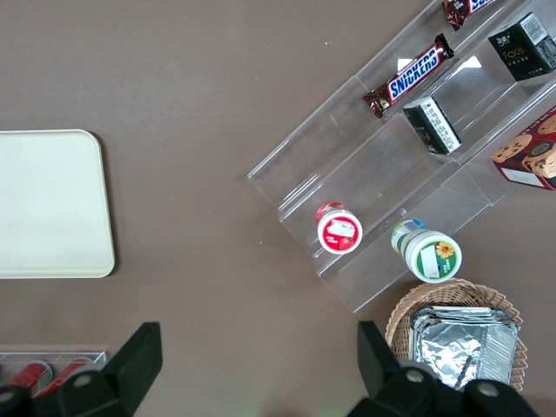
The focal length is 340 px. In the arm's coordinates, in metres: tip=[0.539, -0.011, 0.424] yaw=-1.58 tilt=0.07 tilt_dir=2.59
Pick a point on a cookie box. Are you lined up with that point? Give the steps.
Cookie box: at (526, 161)
Spot straight below the gripper: (286, 193)
Error right in the picture ≈ 0.260 m
Error up in the picture ≈ 0.060 m
Picture right, in the arm's axes = (cos(yaw), sin(yaw)) = (cos(-1.58), sin(-1.58)) = (-0.009, -1.000)
Picture up, in the arm's axes = (-sin(yaw), cos(yaw)) = (1.000, -0.009)
Move = error right × picture right + error up × picture up = 0.260 × (-0.009, -1.000) + 0.060 × (1.000, -0.009) = (0.058, -0.261) m
Target = tip + move = (0.539, -0.011) + (0.058, -0.261) = (0.597, -0.272) m
Distance to move = √(0.058² + (-0.261)²) = 0.267 m
Lined up (within 0.02 m)? 0.267 ≥ 0.02, so no
